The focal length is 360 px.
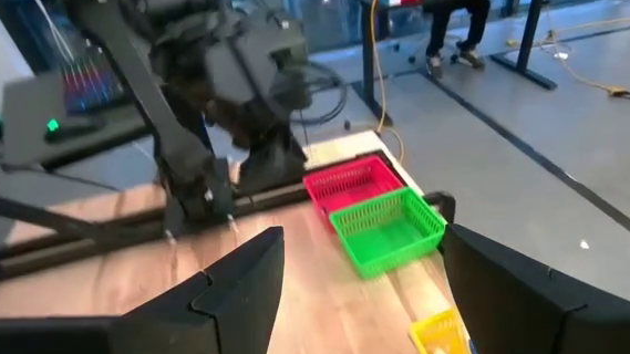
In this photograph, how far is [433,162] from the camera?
211.7 centimetres

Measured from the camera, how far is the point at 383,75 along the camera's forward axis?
316.4 centimetres

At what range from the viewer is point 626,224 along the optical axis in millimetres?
1574

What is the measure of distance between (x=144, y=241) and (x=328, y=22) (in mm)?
3383

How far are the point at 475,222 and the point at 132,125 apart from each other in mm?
1515

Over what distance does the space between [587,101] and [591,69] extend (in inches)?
23.61

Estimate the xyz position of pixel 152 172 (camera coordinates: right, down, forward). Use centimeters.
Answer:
(-99.8, -3.1, 225.2)

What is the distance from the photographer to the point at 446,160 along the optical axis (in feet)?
6.931

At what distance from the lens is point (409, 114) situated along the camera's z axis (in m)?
2.596

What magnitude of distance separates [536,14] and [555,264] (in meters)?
2.166

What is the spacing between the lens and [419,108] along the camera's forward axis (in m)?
2.640

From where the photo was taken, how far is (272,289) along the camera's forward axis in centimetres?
9.1

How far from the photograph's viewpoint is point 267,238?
0.096m

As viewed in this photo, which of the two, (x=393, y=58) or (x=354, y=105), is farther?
(x=393, y=58)

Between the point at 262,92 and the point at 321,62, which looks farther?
the point at 321,62

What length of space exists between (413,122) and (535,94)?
101.7 centimetres

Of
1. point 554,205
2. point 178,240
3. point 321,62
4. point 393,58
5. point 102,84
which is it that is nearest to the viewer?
point 178,240

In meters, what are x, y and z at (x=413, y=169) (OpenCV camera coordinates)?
(0.582, -0.042, 2.081)

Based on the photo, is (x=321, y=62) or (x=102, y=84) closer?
(x=102, y=84)

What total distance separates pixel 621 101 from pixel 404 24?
194.4 cm

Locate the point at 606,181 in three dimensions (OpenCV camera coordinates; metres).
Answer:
(1.556, 0.027, 1.809)

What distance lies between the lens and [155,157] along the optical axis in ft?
1.911

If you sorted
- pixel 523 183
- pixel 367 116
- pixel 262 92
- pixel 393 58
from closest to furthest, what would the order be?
pixel 262 92
pixel 523 183
pixel 367 116
pixel 393 58
